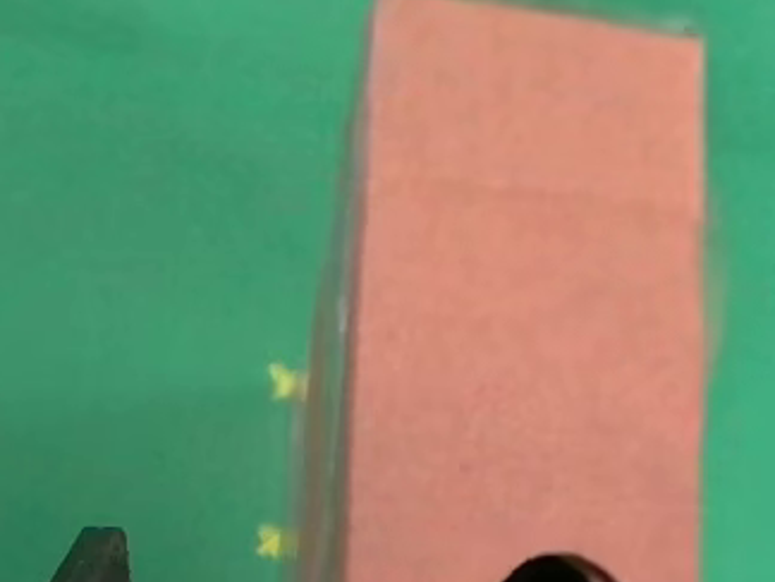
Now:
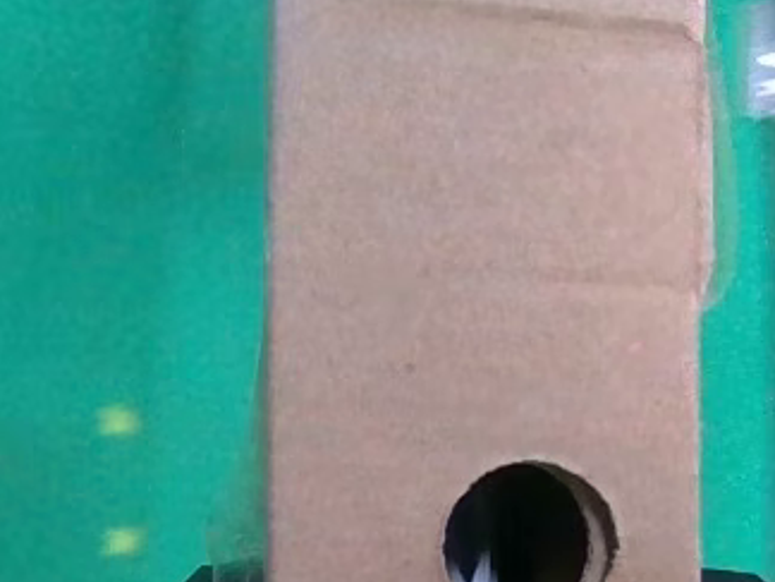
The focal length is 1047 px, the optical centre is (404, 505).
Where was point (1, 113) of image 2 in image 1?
[344, 44]
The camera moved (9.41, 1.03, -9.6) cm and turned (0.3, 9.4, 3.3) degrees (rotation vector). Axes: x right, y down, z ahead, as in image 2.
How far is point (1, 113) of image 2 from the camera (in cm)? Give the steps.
Same point in image 1: (344, 44)
Lens distortion: small
With the camera's turn undone = (344, 44) rotated by (-0.3, -9.4, -3.3) degrees = (142, 48)
Disparity in x = 142 - 1 = 141 px
Pixels from centre = 142 - 404 = -262 px
Depth = (focal length * move right - pixels from centre * move ahead) / disparity = (1047 * 9.41 - (-262) * (-9.6)) / 141 = (9852.27 - 2515.2) / 141 = 7337.07 / 141 = 52.0 cm
